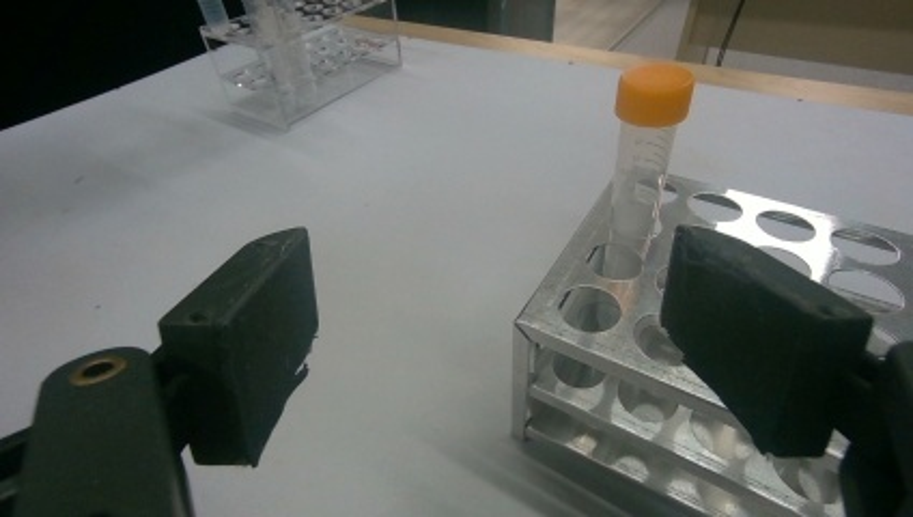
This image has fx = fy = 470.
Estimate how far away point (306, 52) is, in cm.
39.1
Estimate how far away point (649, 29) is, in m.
2.491
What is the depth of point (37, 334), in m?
0.244
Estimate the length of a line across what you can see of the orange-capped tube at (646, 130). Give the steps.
Actual size ~ 6.0 cm
Endpoints: (624, 244), (660, 63)
Apparent size = sqrt((660 - 624)**2 + (244 - 63)**2) = 185 px
